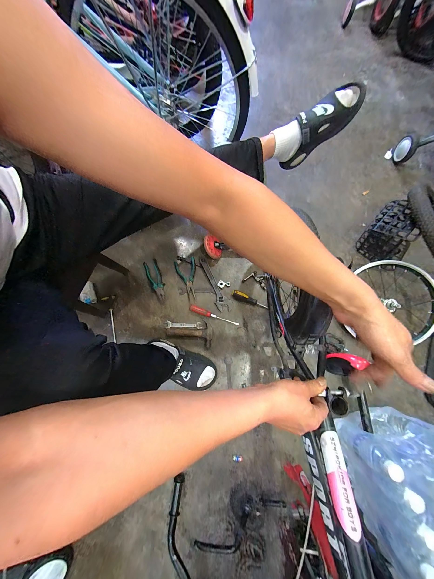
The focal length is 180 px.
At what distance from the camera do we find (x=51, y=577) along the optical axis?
0.503 m

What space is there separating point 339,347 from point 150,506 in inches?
32.07

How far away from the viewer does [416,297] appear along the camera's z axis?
716 mm

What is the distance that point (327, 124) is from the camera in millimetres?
552

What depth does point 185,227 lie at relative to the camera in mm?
828

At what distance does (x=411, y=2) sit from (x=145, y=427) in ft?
7.288

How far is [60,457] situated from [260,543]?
77.4 cm

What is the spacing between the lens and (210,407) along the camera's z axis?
8.41 inches

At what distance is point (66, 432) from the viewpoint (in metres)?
0.149

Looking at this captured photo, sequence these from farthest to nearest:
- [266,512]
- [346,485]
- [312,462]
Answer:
[266,512]
[312,462]
[346,485]

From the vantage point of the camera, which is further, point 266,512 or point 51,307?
point 266,512

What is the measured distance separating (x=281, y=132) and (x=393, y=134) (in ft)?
2.927

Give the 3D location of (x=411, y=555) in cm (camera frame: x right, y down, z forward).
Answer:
(43.3, 59.2, 40.6)

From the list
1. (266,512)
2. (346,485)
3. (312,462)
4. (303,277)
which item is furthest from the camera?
(266,512)

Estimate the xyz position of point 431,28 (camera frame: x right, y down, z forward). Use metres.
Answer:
(1.261, -1.535, 1.074)

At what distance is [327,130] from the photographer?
55.9 centimetres

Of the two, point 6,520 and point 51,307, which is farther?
point 51,307

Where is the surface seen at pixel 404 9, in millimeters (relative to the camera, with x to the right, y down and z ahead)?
(1063, -1588, 1038)

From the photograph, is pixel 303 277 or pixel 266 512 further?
pixel 266 512

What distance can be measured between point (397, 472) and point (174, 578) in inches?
27.19

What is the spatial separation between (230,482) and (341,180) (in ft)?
4.330

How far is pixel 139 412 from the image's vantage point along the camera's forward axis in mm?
179

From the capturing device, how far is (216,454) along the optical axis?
23.60 inches
